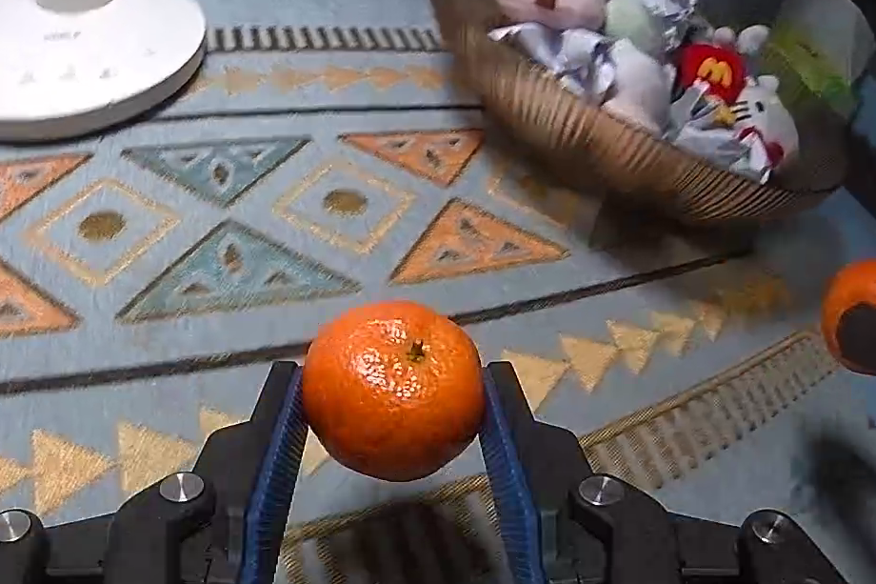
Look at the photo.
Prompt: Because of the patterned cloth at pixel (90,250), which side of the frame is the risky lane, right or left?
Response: Left

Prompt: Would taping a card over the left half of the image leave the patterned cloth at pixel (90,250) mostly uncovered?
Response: No

